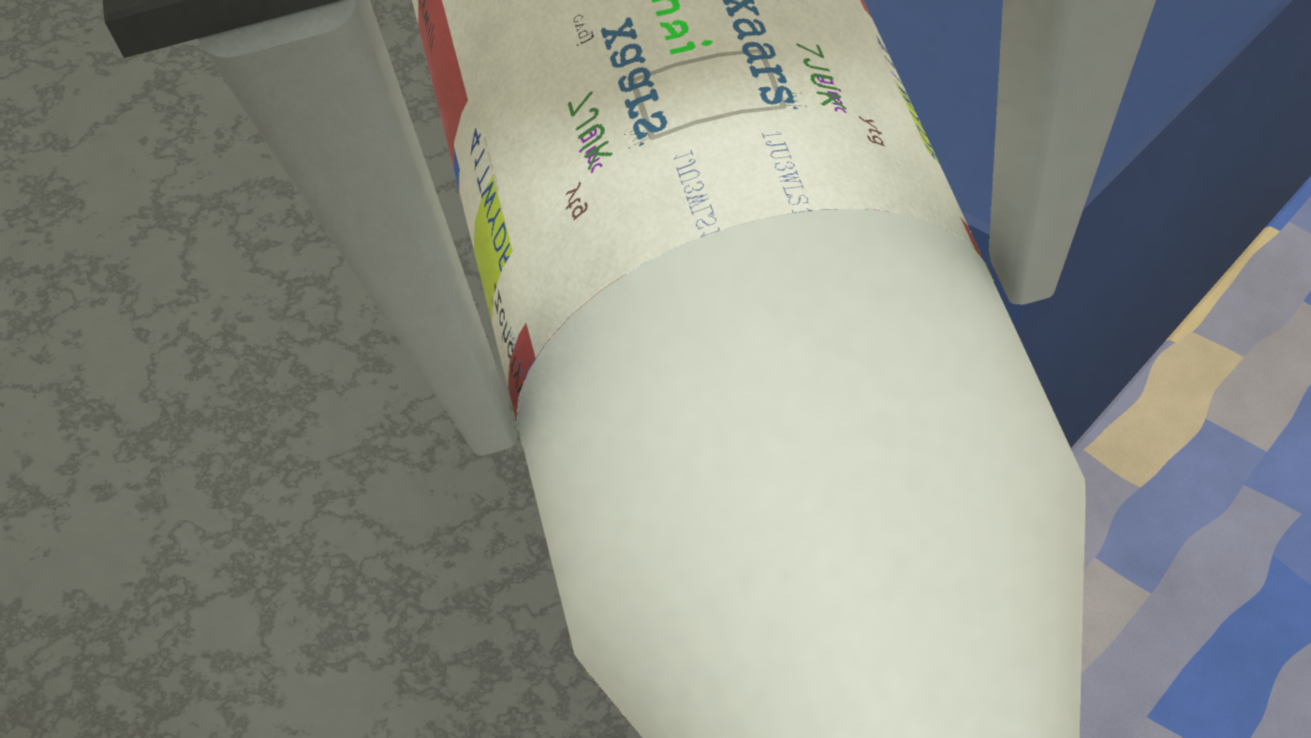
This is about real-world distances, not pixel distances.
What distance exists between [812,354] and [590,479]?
34 mm

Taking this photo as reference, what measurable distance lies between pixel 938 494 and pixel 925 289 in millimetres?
32

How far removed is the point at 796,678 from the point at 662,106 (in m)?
0.085

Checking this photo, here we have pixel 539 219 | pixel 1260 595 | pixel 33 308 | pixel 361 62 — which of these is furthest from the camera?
pixel 33 308

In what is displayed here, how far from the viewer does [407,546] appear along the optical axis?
1.711 m

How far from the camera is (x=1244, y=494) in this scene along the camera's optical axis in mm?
665

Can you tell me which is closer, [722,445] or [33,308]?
[722,445]

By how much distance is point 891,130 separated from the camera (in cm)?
25.0

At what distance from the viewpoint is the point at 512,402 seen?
0.840 feet

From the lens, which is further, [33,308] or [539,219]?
[33,308]

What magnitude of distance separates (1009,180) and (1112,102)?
0.025 meters

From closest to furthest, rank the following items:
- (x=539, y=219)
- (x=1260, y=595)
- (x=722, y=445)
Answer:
1. (x=722, y=445)
2. (x=539, y=219)
3. (x=1260, y=595)

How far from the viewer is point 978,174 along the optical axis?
1108mm

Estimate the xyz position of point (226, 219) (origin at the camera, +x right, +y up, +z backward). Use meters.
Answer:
(-0.515, 0.179, -2.036)

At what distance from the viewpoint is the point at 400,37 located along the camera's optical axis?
7.500ft

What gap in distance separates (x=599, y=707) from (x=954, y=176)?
2.293 ft

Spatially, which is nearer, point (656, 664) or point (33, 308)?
point (656, 664)

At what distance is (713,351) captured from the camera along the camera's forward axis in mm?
220

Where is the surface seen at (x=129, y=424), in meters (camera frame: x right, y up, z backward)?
(-0.562, -0.060, -1.814)

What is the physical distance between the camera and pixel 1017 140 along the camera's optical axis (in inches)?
8.94

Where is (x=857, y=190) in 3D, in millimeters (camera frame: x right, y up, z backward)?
(28, 25, -235)

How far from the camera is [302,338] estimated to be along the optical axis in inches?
74.98

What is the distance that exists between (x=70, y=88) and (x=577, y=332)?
7.001 feet
